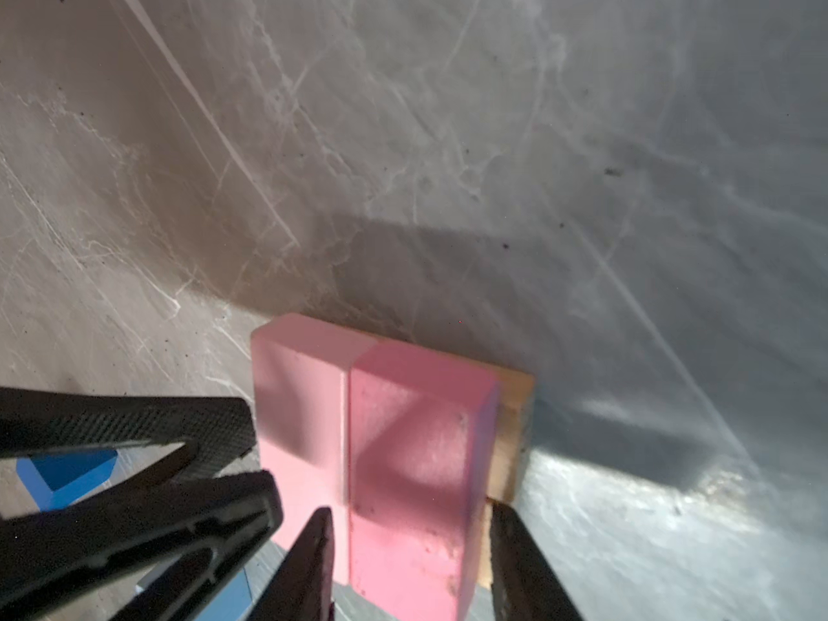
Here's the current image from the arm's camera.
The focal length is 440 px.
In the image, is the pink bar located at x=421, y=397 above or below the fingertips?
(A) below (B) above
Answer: (B) above
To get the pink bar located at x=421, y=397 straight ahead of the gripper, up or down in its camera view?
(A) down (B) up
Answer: (B) up
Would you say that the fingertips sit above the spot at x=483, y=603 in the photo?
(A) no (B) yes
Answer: (B) yes
